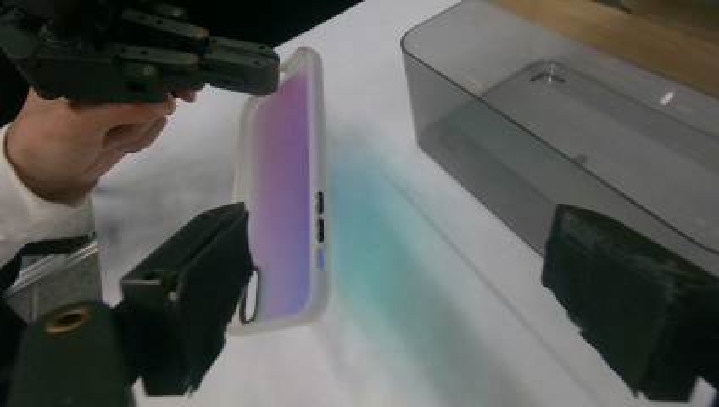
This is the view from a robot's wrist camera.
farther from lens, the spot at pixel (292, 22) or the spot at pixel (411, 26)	the spot at pixel (292, 22)
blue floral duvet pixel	no blue floral duvet in this image
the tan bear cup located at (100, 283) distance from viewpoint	not in frame
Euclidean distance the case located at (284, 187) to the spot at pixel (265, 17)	48.2 cm
